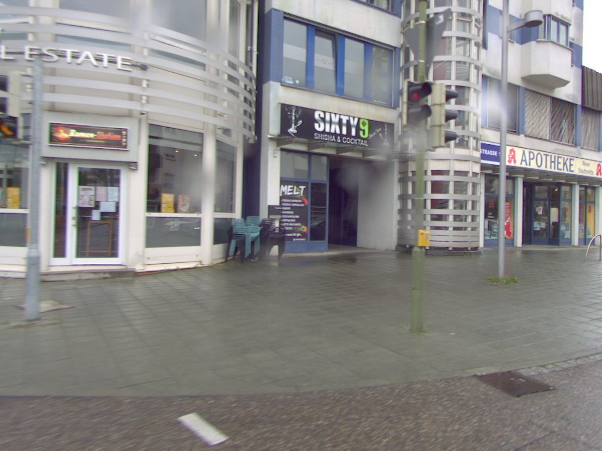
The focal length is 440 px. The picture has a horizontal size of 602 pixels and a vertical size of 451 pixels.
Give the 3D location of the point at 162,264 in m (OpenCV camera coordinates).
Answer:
(-3.13, 0.83, 10.20)

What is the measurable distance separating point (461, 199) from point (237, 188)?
7.31 m

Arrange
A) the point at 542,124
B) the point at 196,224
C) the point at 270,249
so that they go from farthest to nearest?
the point at 542,124
the point at 270,249
the point at 196,224

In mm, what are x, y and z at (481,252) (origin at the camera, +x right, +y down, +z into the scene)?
(6053, 880, 14820)

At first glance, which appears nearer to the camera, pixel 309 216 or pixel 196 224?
pixel 196 224

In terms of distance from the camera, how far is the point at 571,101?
2166cm

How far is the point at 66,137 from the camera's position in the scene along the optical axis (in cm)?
899

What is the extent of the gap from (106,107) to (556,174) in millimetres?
18874

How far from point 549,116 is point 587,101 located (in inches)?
130

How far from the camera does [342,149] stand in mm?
13926

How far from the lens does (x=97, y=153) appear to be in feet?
30.2

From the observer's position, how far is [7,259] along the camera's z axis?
367 inches

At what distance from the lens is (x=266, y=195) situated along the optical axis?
42.5ft

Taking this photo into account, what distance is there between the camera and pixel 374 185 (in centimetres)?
1643

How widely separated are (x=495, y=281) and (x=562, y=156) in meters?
14.9

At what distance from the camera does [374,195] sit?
1644cm

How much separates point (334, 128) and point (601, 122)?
1784cm

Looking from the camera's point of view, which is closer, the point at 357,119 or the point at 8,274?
the point at 8,274

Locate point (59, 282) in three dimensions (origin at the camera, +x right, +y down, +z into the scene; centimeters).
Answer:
(-463, 104, 870)

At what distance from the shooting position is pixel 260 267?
10.6 metres

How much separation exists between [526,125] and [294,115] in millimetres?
12283

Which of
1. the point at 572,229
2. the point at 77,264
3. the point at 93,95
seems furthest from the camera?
the point at 572,229

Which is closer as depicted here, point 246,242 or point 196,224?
point 196,224
